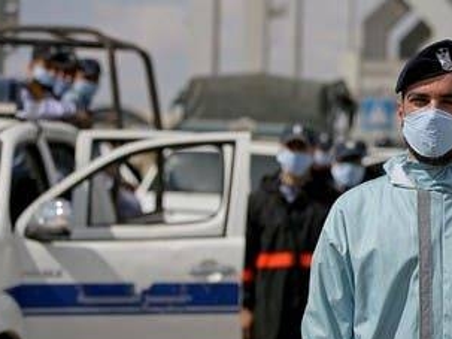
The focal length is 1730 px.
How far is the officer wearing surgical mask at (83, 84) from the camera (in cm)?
1292.2
